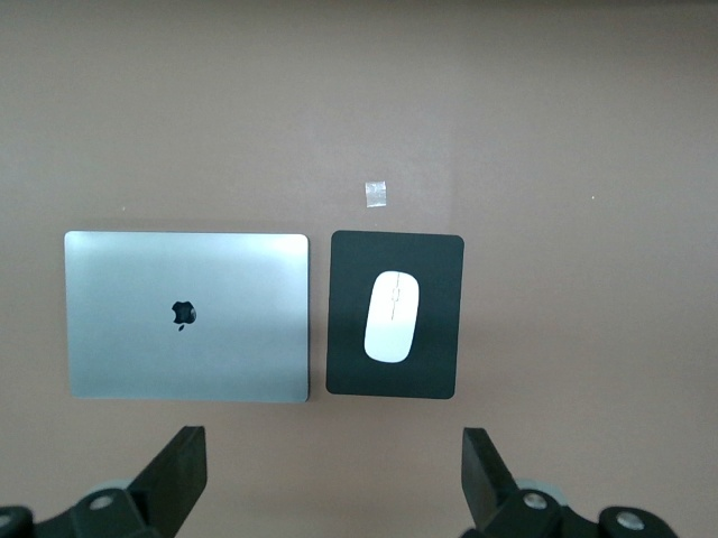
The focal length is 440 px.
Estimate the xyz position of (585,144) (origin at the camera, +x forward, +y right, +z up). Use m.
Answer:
(0.521, 0.268, 0.157)

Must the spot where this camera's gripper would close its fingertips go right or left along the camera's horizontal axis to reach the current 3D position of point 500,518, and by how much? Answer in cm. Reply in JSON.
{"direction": "right", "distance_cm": 4.2}

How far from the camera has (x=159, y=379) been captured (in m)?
0.548

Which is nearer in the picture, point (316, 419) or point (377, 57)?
point (377, 57)

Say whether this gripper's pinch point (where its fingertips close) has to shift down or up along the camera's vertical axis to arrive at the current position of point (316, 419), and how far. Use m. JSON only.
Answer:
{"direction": "down", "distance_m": 0.124}

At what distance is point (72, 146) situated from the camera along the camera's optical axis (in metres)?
0.537

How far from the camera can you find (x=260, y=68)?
524 mm

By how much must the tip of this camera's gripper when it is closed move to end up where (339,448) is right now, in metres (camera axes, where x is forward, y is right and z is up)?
(0.392, -0.019, -0.163)

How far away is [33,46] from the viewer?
528 mm

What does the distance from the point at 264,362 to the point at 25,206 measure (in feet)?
1.183

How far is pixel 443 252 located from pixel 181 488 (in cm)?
44.3

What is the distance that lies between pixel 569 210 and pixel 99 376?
24.61 inches

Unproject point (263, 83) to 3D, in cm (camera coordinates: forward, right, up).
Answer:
(52.5, -12.1, 23.1)

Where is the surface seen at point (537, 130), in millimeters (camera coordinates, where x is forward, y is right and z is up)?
(521, 211, 173)

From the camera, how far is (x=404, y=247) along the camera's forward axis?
21.09 inches

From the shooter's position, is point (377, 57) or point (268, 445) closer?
point (377, 57)

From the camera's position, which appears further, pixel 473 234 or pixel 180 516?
pixel 473 234

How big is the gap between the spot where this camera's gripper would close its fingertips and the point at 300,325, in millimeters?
379

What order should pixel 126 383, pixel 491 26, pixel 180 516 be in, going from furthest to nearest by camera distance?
pixel 126 383, pixel 491 26, pixel 180 516

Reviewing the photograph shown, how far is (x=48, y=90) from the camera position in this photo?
1.745 feet

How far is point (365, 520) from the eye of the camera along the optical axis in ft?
1.845

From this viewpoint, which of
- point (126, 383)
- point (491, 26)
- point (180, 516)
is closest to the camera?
point (180, 516)

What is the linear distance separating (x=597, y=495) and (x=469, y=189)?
0.424 m

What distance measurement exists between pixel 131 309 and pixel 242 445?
22.3 centimetres

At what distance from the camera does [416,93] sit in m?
0.522

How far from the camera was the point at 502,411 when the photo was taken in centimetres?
54.7

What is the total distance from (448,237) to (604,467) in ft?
1.170
